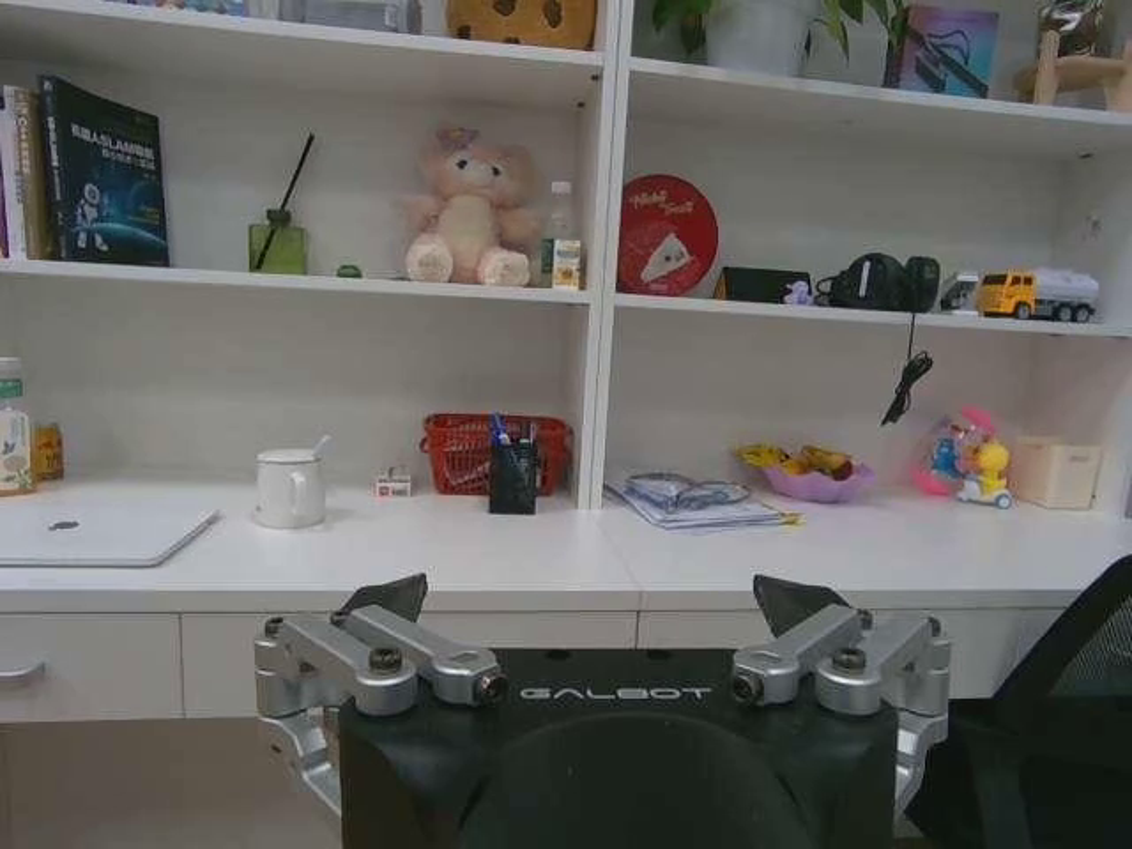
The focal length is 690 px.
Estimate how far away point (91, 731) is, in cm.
119.2
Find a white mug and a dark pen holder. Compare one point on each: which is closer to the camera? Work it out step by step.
White mug: at (292, 490), depth ≈ 92.9 cm
Dark pen holder: at (513, 487), depth ≈ 106.4 cm
Comparison: 92.9 < 106.4
Closer: white mug
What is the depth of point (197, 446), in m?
1.256
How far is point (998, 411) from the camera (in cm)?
145.6
